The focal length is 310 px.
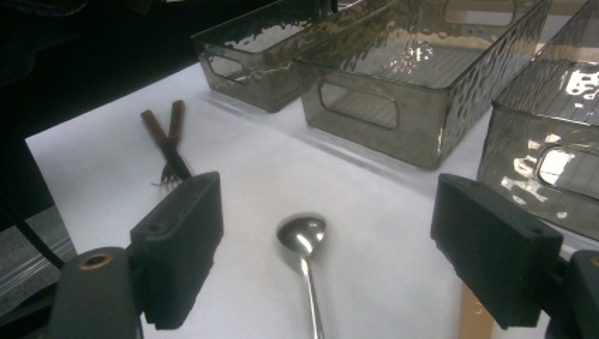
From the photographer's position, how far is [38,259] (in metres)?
1.172

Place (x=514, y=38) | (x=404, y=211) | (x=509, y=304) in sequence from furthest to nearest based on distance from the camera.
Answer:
(x=514, y=38)
(x=404, y=211)
(x=509, y=304)

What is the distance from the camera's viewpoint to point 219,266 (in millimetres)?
224

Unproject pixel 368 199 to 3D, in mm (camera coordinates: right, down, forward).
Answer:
(56, 24, 248)

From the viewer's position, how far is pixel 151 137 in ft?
1.259

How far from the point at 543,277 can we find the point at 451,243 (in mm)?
27

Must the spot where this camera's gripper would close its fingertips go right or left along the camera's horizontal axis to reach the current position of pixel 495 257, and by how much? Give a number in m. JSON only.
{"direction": "right", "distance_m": 0.040}

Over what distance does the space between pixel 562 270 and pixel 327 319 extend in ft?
0.463

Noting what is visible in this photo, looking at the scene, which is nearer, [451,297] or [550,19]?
[451,297]

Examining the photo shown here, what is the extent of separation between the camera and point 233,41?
0.467m

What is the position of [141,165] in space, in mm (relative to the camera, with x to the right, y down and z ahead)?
(-175, -4, 342)

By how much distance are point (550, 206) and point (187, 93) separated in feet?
1.476

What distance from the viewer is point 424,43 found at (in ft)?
1.469

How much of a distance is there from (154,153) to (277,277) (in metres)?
0.233

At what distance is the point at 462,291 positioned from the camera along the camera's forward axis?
0.585 ft

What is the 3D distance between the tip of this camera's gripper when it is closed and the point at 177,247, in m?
0.059

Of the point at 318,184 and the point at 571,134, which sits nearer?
the point at 571,134

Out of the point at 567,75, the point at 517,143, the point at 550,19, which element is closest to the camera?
the point at 517,143

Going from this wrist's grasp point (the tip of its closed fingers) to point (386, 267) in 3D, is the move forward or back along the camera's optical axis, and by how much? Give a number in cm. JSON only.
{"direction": "forward", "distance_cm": 8.9}

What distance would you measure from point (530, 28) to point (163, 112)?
0.447m

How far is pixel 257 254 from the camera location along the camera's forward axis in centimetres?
22.6

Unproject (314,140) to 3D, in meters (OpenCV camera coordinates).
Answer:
(0.016, -0.031, 0.322)

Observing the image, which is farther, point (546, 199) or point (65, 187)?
point (65, 187)

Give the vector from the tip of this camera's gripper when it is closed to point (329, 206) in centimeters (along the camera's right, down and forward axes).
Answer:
(1.6, 2.4, 13.7)

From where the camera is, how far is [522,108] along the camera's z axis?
248 mm

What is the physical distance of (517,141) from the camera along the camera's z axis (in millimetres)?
186

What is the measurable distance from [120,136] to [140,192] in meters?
0.140
